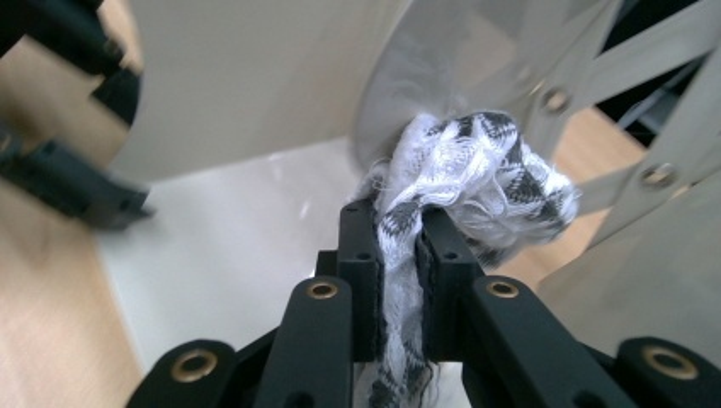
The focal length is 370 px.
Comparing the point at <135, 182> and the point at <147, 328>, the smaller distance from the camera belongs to the point at <147, 328>.
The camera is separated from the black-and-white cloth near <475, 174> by 10 cm.
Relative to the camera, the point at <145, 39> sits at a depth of 12 cm.
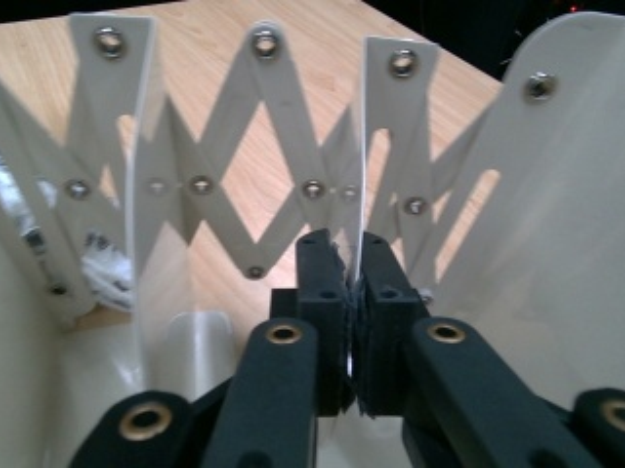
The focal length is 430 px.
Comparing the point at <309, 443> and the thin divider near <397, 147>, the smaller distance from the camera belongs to the point at <309, 443>.
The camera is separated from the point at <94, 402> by 19 cm.
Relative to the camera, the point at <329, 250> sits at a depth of 10 cm.
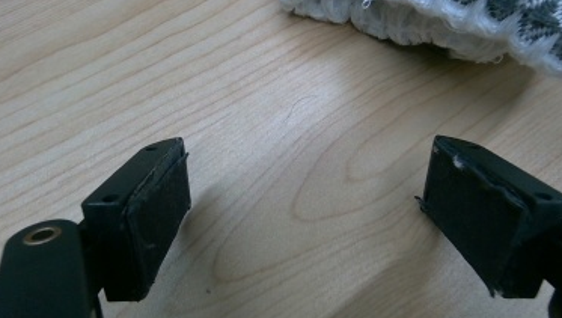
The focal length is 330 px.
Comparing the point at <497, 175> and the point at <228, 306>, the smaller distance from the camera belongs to the point at <497, 175>.
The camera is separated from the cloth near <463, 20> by 9 cm.
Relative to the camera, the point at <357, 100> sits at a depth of 12 cm.
